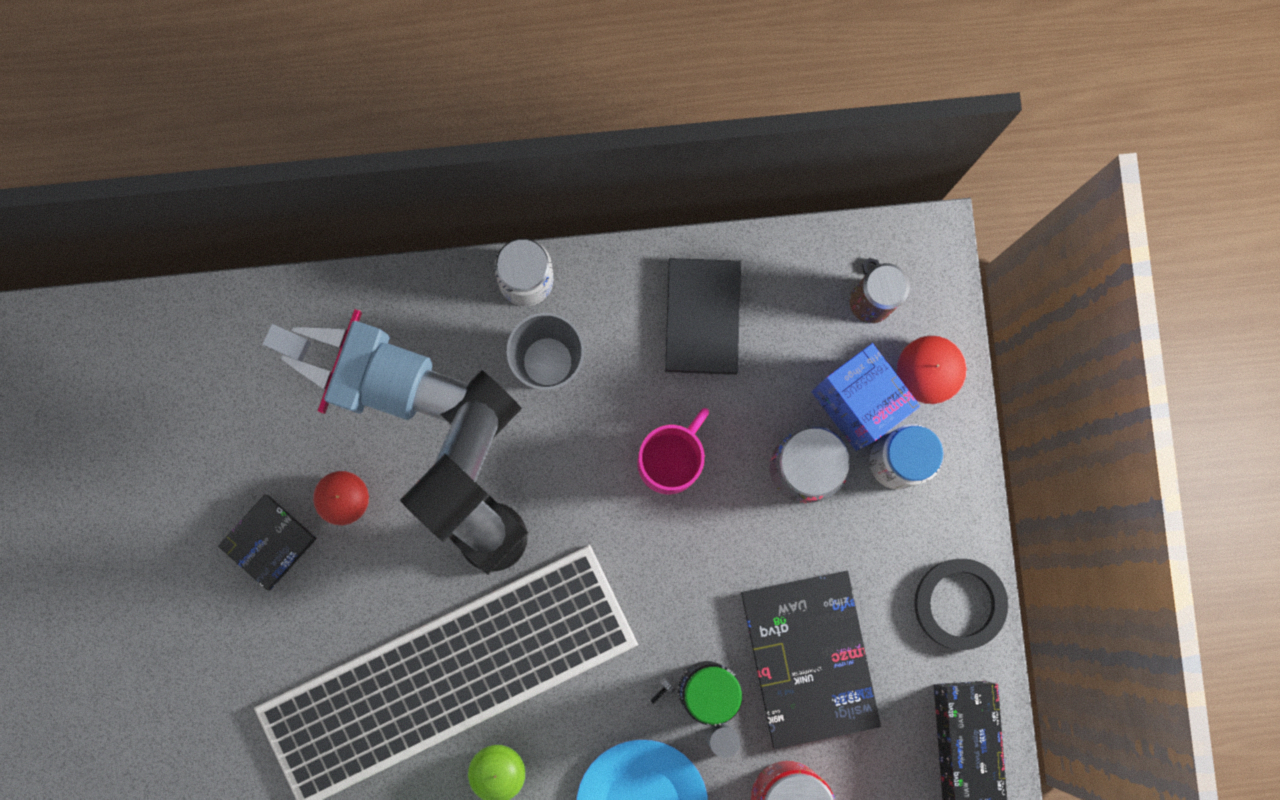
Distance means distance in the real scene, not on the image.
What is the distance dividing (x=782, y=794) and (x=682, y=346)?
0.537 m

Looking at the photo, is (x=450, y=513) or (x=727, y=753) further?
(x=727, y=753)

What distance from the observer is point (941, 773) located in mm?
2382

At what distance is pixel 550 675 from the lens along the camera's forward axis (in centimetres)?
237.5

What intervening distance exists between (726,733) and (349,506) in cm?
50.5

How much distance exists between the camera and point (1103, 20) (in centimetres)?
317.8

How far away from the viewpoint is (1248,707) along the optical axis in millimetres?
3083

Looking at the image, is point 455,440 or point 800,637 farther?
point 800,637

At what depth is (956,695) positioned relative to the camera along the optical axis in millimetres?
2315

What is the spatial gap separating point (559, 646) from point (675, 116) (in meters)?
1.067

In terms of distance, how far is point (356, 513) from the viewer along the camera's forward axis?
236.0 cm

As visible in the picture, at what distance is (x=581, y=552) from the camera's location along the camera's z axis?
7.850 feet

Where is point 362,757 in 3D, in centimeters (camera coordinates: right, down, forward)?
(-32.2, 41.5, 236.2)

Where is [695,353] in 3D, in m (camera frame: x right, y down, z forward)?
(0.066, -0.055, 2.410)

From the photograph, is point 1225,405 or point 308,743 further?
point 1225,405

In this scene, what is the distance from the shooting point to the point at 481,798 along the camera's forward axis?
234.2cm

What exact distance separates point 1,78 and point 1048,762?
190.1 cm
